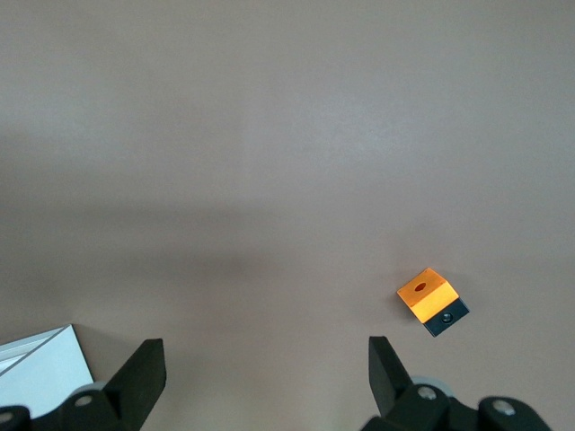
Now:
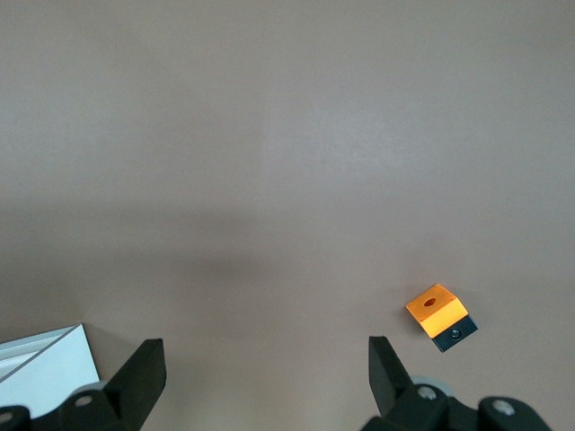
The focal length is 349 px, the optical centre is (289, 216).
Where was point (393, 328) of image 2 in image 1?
[384, 314]
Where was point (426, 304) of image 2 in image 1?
[416, 289]
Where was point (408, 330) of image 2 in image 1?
[399, 316]
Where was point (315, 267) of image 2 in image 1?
[303, 256]
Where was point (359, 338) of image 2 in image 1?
[353, 326]
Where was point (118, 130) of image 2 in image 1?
[95, 127]
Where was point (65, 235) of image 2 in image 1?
[48, 236]
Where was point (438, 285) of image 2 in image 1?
[429, 270]
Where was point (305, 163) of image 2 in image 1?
[287, 152]
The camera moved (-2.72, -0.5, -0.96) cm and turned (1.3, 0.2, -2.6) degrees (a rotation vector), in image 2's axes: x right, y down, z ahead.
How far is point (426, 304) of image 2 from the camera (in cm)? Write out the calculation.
In image 1: (416, 289)
Lens distortion: small
Without the rotation = (416, 289) rotated by (-1.3, -0.2, 2.6) degrees = (412, 303)
Shift in x = 412 - 426 = -14 px
Pixels from centre = 412 - 289 = 123 px
Depth = (focal length * move right - pixels from centre * move ahead) / shift = (349 * (-2.72) - 123 * (-0.96)) / (-14) = (-949.28 - (-118.08)) / (-14) = -831.2 / (-14) = 59.4 cm
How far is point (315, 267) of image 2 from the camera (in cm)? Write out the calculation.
In image 1: (303, 256)
Lens distortion: small
Without the rotation = (303, 256) rotated by (-1.3, -0.2, 2.6) degrees = (300, 265)
Shift in x = 300 - 315 = -15 px
Pixels from centre = 300 - 289 = 11 px
Depth = (focal length * move right - pixels from centre * move ahead) / shift = (349 * (-2.72) - 11 * (-0.96)) / (-15) = (-949.28 - (-10.56)) / (-15) = -938.72 / (-15) = 62.6 cm
